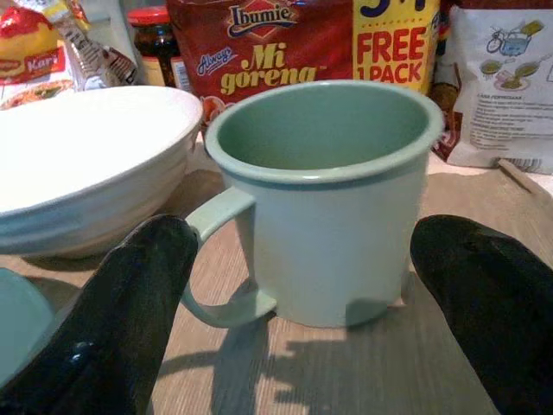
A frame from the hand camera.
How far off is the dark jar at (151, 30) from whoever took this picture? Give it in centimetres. 29.8 cm or so.
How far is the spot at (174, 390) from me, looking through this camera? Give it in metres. Estimated at 0.130 m.
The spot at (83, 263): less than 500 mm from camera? yes
